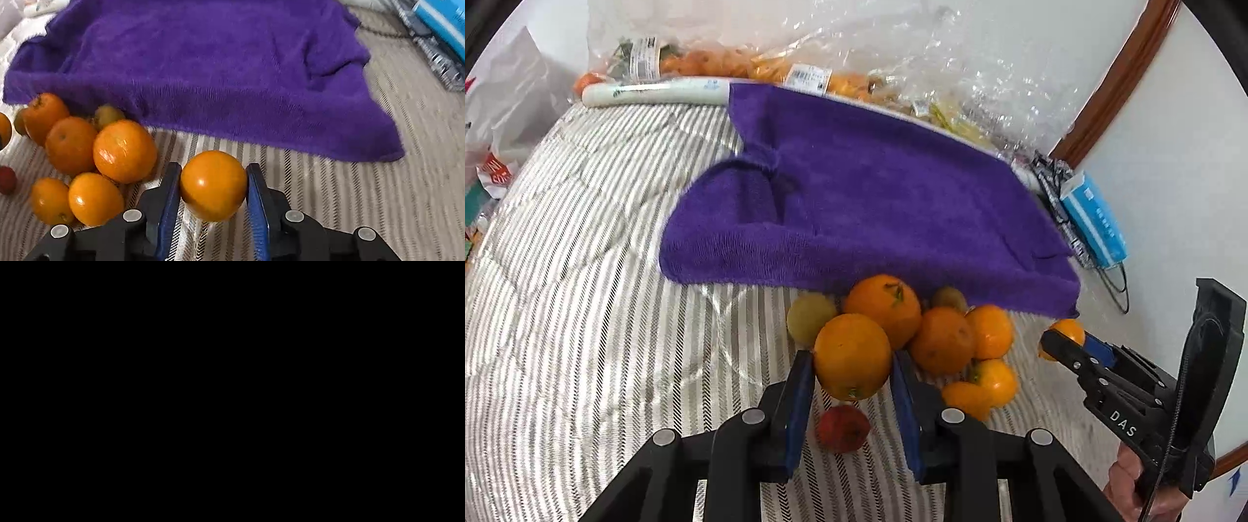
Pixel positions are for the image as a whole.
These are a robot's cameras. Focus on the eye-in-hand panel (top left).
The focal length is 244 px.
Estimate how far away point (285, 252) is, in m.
0.06
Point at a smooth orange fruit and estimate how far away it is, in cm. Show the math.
Position in the image: (213, 185)
Opposite edges: (193, 156), (235, 213)
Size in pixels = √((235 − 193)² + (213 − 156)²) = 71 px
Real size ≈ 3.1 cm
Distance from the camera = focal length × real size / size in pixels = 244 × 3.1 / 71 = 10.7 cm
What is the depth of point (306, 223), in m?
0.07
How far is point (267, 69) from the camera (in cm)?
20.0
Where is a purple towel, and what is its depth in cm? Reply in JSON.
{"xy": [201, 53], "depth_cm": 22.3}
